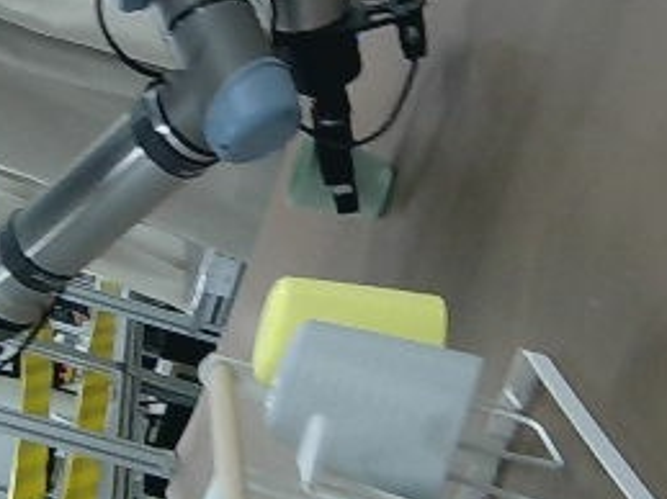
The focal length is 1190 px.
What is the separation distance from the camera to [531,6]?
2.847ft

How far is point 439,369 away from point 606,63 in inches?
10.72

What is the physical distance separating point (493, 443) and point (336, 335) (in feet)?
0.627

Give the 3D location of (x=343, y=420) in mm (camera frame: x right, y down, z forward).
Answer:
(4, 72, 504)

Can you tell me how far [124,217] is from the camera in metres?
0.967

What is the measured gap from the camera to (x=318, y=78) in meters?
1.011

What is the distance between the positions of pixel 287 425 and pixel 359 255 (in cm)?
62.0

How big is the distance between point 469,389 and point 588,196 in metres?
0.203

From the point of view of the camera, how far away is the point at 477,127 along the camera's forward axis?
0.903 meters

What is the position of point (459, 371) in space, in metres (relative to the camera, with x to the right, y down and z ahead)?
(0.055, 0.053, 0.526)

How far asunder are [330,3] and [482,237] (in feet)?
0.874

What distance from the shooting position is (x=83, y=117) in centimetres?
222.1

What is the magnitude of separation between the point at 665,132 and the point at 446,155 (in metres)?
0.358

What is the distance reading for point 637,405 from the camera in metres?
0.557

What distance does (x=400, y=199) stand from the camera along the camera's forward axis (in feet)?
3.444

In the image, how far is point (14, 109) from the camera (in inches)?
87.81

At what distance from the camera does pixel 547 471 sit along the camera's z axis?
621 mm

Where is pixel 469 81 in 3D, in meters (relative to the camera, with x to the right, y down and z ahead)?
(0.109, -0.135, 0.960)
